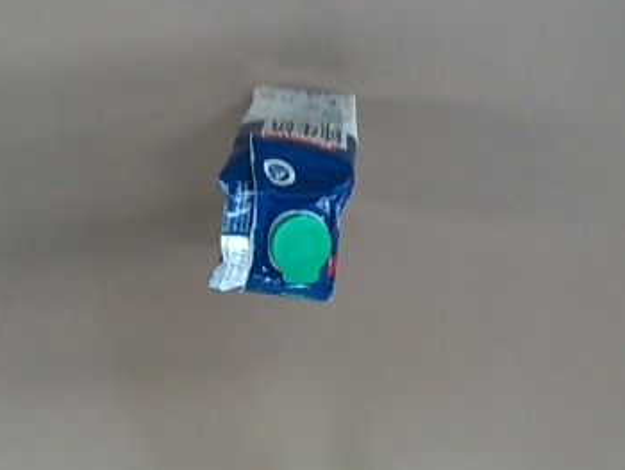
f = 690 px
Which of point x=247, y=195 and point x=422, y=81 is the camera farther from?
Answer: point x=422, y=81
Point to the milk. Not visible? Then just say "missing".
Answer: x=288, y=193
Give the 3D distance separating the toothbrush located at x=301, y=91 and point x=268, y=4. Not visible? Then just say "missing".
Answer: missing
How far does point x=229, y=147 lie from the point of view of this shot?
Answer: about 0.542 m
